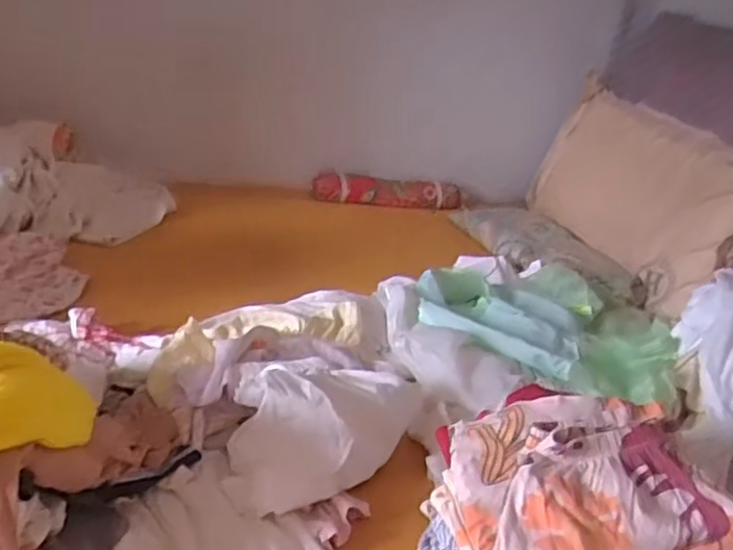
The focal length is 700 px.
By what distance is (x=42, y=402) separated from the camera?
0.623 metres

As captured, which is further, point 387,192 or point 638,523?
point 387,192

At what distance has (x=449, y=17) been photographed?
75.88 inches

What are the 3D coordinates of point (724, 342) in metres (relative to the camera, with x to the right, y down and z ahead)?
(0.510, 0.096, 0.973)

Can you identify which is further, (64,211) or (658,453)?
(64,211)

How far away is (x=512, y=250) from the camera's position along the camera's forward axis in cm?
157.3

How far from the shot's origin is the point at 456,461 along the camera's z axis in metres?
0.675

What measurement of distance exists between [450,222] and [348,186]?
0.890 ft

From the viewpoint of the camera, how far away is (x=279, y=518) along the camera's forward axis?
752 millimetres

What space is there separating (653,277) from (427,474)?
79.5 centimetres

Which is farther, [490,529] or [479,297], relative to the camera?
[479,297]

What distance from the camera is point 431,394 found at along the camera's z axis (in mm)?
1004

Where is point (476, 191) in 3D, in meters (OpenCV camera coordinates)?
(0.323, -0.246, 2.037)

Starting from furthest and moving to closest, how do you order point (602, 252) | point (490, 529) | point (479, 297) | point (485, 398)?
1. point (602, 252)
2. point (479, 297)
3. point (485, 398)
4. point (490, 529)

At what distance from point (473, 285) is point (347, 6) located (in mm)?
1143

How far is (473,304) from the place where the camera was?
1266mm

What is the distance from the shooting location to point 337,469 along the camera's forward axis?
80.4 centimetres

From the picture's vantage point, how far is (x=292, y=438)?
773 millimetres

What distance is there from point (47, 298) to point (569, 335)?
0.856 m

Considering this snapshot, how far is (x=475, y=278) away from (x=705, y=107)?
67.3cm

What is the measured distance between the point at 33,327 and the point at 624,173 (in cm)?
123.2

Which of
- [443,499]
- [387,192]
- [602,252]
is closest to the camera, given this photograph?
[443,499]

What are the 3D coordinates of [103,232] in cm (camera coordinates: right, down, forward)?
(-51.1, -8.2, 139.1)
